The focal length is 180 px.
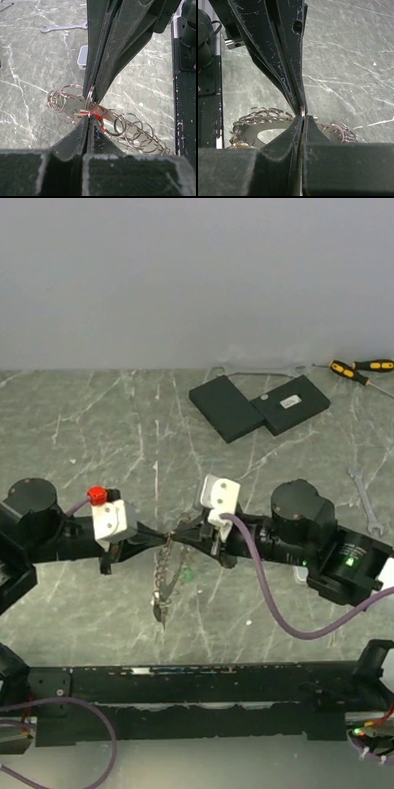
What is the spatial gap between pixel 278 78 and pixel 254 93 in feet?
1.01

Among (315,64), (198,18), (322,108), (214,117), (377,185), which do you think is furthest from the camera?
(315,64)

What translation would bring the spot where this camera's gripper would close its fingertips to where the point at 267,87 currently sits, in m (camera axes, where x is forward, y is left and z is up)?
(0.302, 0.078, 0.043)

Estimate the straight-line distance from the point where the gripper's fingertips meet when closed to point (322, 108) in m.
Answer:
0.30

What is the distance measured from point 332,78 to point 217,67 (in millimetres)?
297

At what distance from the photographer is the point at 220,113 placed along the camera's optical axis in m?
0.41

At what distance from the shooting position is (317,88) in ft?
1.52

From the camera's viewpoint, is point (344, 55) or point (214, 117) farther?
point (344, 55)

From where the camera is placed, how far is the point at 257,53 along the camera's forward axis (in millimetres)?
166

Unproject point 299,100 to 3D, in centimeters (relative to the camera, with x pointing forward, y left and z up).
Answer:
(15.8, -0.3, -0.2)

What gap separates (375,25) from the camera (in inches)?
23.97

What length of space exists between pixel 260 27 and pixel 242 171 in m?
0.11

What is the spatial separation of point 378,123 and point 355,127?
0.217 ft

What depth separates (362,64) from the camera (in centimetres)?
51.9

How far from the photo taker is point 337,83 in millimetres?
477

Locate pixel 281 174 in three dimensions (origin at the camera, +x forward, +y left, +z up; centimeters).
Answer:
(5.1, 0.4, -2.2)

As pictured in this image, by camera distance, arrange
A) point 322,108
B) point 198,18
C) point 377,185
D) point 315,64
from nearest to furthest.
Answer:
point 377,185
point 198,18
point 322,108
point 315,64

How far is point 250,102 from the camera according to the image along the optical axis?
1.408 feet

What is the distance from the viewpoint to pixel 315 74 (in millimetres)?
485

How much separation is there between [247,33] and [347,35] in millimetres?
518

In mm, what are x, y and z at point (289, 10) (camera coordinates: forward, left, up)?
(119, 4, 59)

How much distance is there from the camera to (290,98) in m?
0.15

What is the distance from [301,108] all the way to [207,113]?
1.032ft

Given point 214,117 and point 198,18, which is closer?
point 198,18

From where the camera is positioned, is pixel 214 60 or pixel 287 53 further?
pixel 214 60

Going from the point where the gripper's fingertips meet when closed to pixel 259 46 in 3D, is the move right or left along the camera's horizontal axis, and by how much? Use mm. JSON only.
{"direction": "left", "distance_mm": 33}

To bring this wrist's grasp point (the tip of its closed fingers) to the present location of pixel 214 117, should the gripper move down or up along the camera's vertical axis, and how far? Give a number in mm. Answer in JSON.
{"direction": "down", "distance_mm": 23}
